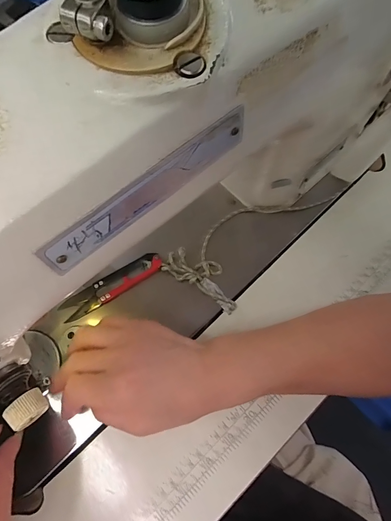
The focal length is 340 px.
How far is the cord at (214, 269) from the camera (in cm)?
33.5
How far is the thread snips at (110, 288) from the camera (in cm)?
32.2
